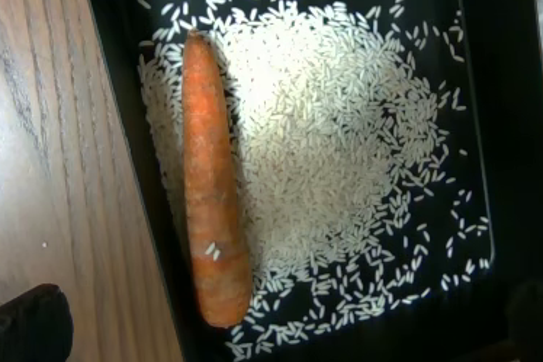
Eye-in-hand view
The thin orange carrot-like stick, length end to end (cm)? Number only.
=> 12.9
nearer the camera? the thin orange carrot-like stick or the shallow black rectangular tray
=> thin orange carrot-like stick
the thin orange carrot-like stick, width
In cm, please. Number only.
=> 2.3
